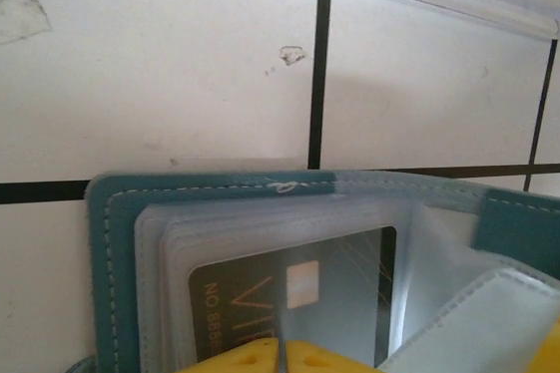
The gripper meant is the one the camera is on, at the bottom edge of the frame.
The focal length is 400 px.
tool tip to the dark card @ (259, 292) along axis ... 0.5 cm
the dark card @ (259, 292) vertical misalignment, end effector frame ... 1.5 cm up
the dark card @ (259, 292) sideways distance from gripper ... 0.6 cm left
